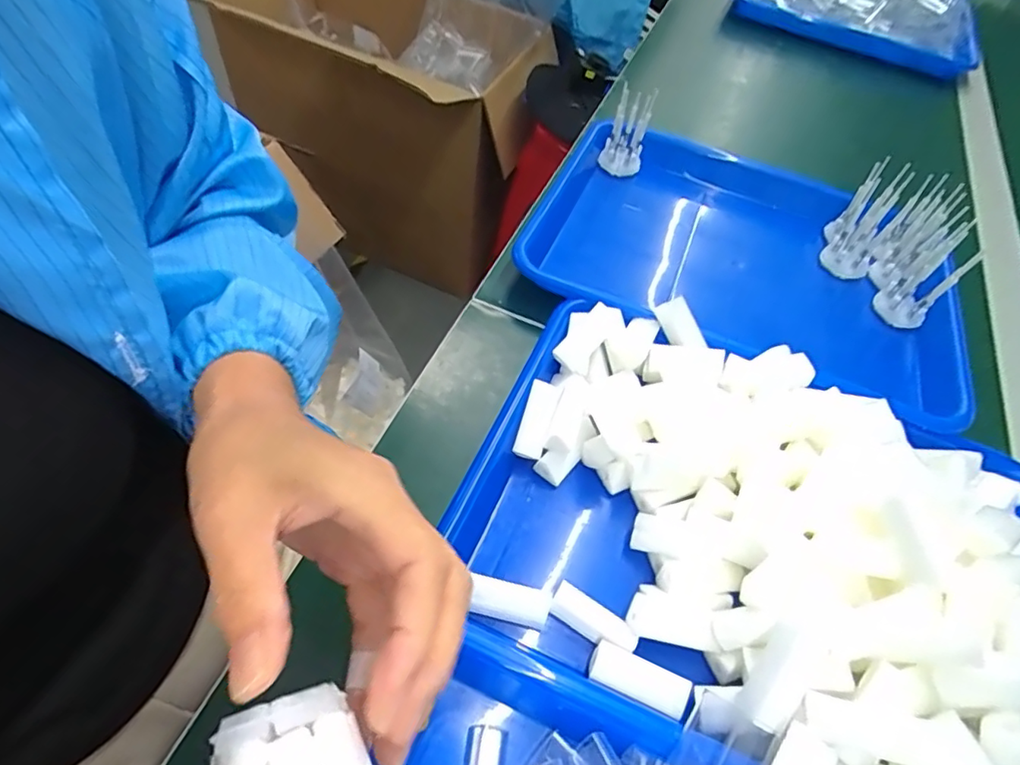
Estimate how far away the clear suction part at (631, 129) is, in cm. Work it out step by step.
Endpoints: (639, 92), (617, 177)
Actual size ≈ 8.1 cm
Apparent size = √((639 - 617)² + (177 - 92)²) = 88 px
Focal length ≈ 570 px
Distance = focal length · actual size / apparent size = 570 · 8.1 / 88 = 52.5 cm
